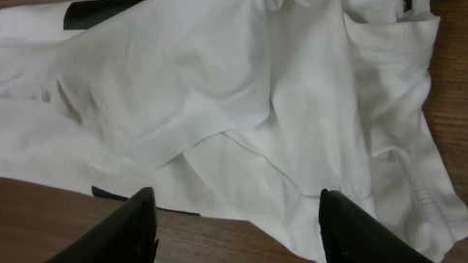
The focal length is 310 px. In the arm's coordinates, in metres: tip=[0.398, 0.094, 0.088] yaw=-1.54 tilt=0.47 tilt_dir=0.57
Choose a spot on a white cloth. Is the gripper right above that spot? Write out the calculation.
White cloth: pixel (234, 98)
Going straight down, the gripper lands at: (279, 150)
Error right in the image ≈ -0.024 m
Error up in the image ≈ 0.028 m
Image right, in the arm's axes = (cos(yaw), sin(yaw)) = (cos(-1.54), sin(-1.54)) = (0.031, -1.000)
Image up, in the arm's axes = (-sin(yaw), cos(yaw)) = (1.000, 0.031)
Move = error right × image right + error up × image up = -0.024 × (0.031, -1.000) + 0.028 × (1.000, 0.031) = (0.027, 0.025) m
Goal = tip + move = (0.398, 0.094) + (0.027, 0.025) = (0.425, 0.119) m
Length of the move = √(0.027² + 0.025²) = 0.037 m
Lined up (within 0.02 m)? 0.037 ≥ 0.02, so no
